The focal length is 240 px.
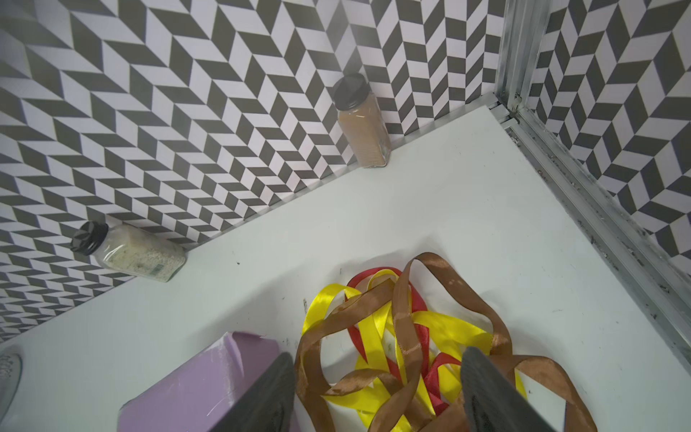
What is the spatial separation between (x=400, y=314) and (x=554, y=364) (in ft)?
0.396

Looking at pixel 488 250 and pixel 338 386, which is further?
pixel 488 250

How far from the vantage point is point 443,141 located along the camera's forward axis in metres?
0.336

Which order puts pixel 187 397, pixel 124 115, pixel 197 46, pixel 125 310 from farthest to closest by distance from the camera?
pixel 125 310
pixel 124 115
pixel 197 46
pixel 187 397

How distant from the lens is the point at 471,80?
32.6 cm

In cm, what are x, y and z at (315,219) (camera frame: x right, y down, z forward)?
(-6.3, -0.5, 35.3)

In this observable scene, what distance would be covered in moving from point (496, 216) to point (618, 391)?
0.524 ft

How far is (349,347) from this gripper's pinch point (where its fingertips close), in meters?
0.177

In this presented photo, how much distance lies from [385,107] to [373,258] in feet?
0.620

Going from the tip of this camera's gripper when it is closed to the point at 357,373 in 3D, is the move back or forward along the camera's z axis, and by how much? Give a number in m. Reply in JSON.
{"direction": "forward", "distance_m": 0.128}

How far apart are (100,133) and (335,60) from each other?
0.885 ft

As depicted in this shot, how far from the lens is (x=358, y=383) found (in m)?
0.218

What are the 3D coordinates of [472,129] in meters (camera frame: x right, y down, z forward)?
(0.156, -0.120, 0.330)

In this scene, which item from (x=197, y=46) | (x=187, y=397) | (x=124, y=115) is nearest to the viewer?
(x=187, y=397)

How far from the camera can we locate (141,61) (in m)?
0.227

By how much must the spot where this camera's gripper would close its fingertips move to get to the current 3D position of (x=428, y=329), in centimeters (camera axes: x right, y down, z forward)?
(6.0, 4.0, 13.0)

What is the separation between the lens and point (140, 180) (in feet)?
1.047

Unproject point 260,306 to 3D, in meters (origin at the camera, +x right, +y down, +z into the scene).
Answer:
(-0.130, 0.102, 0.319)

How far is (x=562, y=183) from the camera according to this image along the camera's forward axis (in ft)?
0.896

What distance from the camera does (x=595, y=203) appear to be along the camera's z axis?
258mm

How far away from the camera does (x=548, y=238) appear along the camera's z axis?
0.806ft

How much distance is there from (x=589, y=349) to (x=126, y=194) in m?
0.541

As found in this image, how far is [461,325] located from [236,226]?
1.189 feet

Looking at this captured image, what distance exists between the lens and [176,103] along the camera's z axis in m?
0.262

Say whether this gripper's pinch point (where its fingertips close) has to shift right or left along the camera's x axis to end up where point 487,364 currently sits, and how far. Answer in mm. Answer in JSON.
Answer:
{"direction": "right", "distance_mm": 41}

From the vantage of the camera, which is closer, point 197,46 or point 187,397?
point 187,397

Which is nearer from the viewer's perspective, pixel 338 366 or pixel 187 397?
pixel 187 397
